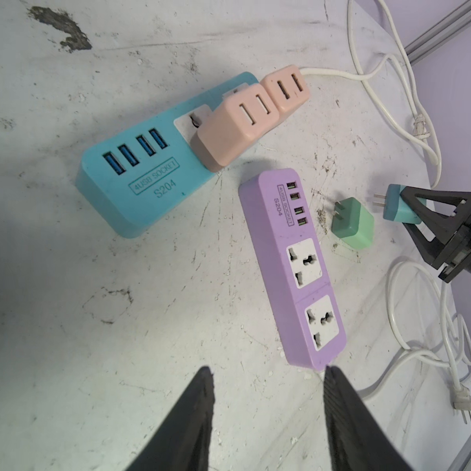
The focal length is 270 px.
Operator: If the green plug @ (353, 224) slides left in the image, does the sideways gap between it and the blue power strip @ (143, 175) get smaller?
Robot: yes
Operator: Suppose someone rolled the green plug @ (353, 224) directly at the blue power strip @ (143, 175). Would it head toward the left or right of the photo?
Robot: left
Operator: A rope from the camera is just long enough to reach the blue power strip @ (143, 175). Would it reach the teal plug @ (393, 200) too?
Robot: no
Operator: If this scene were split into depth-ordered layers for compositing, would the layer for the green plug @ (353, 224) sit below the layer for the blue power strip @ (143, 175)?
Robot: yes
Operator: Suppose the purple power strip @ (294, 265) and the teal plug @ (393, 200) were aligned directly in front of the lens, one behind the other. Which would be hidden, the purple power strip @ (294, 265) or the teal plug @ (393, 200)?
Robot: the teal plug
